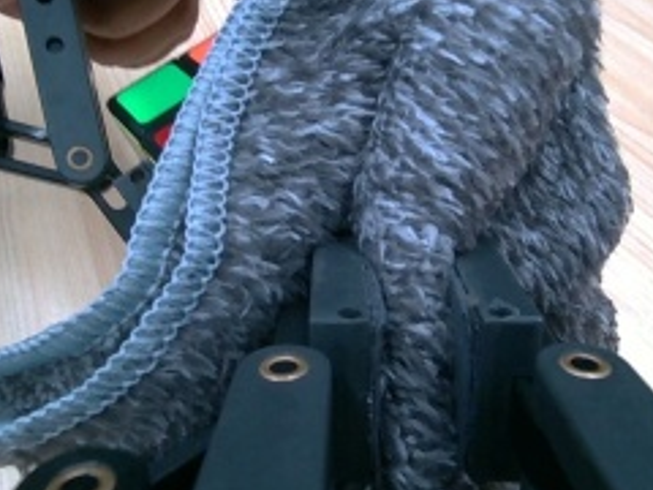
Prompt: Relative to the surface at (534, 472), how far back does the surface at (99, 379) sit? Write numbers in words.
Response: One inch

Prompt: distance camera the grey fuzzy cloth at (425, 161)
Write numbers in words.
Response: Three inches

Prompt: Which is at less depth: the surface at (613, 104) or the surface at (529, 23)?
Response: The surface at (529, 23)

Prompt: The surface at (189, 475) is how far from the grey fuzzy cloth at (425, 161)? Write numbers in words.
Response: Two inches

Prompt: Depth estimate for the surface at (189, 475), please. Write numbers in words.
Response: Three inches

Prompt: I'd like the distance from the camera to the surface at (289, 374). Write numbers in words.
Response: Three inches

